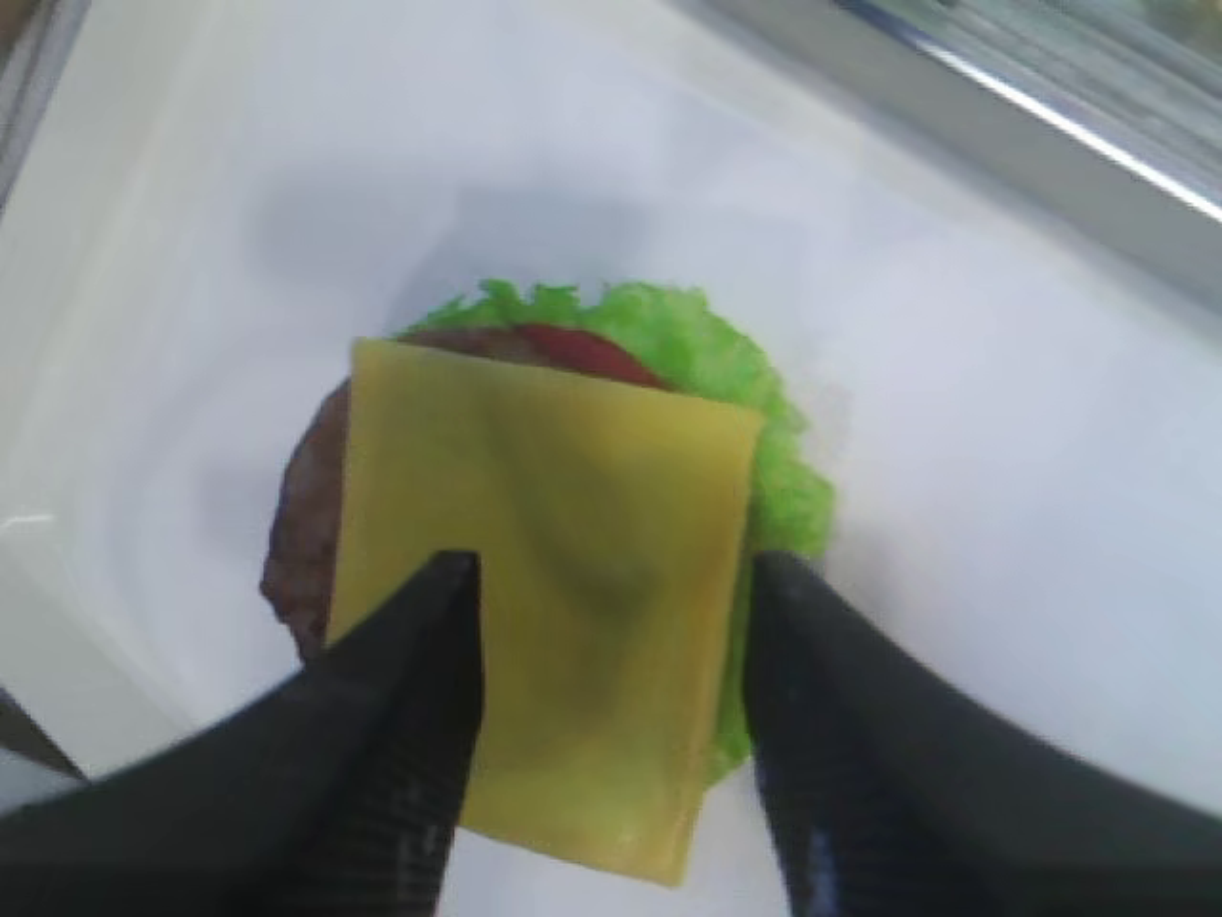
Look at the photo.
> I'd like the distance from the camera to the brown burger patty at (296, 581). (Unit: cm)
19.9 cm
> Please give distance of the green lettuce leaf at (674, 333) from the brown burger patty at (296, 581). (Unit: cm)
9.6 cm
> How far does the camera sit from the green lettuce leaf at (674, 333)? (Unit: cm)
18.5 cm
